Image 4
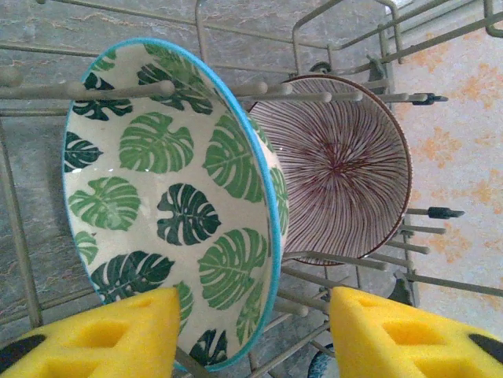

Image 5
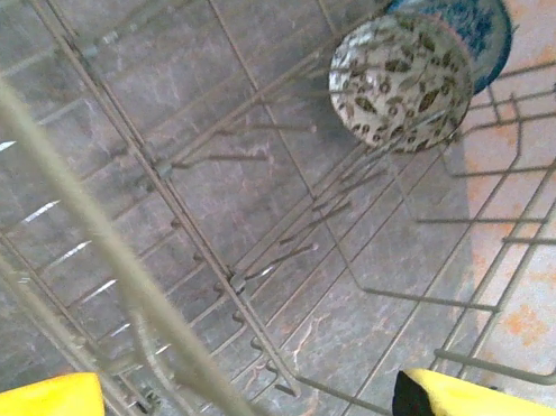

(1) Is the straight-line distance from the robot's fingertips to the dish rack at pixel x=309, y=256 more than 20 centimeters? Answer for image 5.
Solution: yep
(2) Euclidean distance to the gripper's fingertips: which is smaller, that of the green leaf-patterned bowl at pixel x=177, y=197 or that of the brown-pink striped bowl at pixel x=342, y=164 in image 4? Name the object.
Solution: the green leaf-patterned bowl
